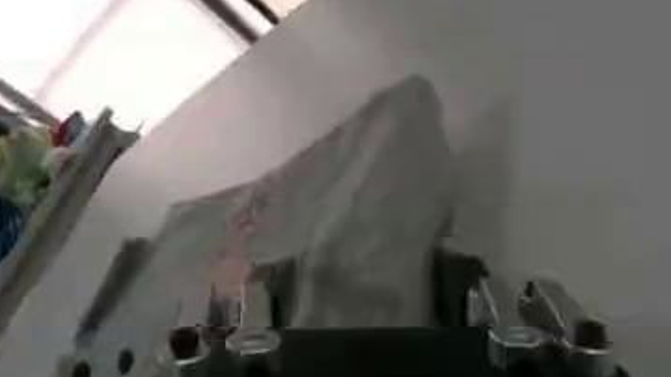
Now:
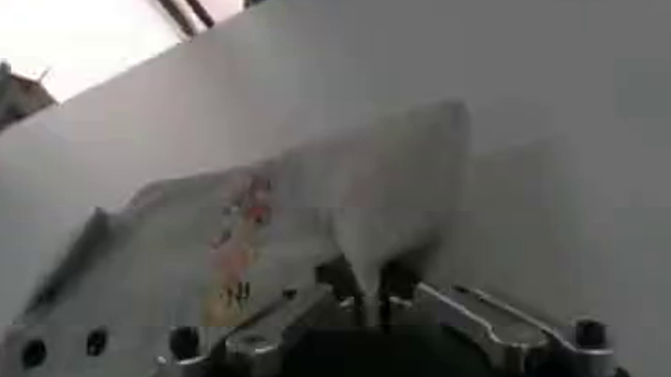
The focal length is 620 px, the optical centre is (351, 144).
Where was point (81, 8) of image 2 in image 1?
[165, 53]
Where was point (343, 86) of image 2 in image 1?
[458, 3]
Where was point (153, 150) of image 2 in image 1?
[267, 126]
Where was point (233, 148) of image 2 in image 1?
[351, 96]
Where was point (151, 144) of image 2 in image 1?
[264, 122]
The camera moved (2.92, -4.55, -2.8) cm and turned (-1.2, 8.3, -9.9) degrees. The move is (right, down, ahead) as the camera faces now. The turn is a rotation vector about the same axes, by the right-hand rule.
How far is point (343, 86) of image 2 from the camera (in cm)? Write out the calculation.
Match in image 1: (458, 3)
Lens distortion: small
Without the rotation = (458, 3) rotated by (1.2, -8.3, 9.9) degrees = (391, 4)
Parallax in y = 4 - 86 = -82 px
Pixels from centre = 4 - 144 = -140 px
Depth = (focal length * move down - pixels from centre * move ahead) / parallax = (620 * (-4.55) - (-140) * (-2.8)) / (-82) = (-2821 - 392) / (-82) = -3213 / (-82) = 39.2 cm
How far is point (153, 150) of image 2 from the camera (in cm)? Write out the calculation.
Match in image 1: (267, 126)
Lens distortion: small
Without the rotation = (267, 126) rotated by (1.2, -8.3, 9.9) degrees = (179, 90)
Parallax in y = 90 - 150 = -60 px
Pixels from centre = 90 - 144 = -54 px
Depth = (focal length * move down - pixels from centre * move ahead) / parallax = (620 * (-4.55) - (-54) * (-2.8)) / (-60) = (-2821 - 151.2) / (-60) = -2972.2 / (-60) = 49.5 cm
